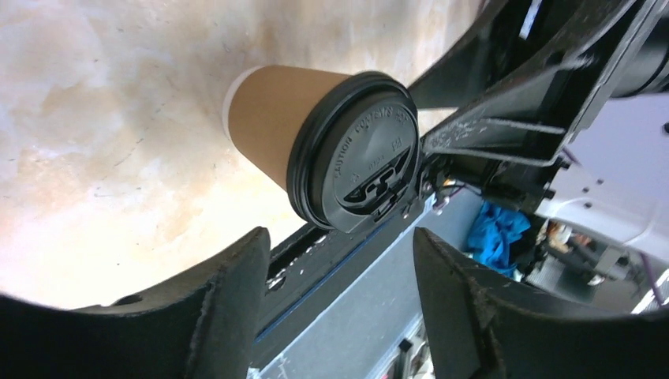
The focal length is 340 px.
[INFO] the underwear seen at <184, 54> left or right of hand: not in frame
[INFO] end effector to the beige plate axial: not in frame
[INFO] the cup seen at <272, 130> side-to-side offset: left by 3.5 cm
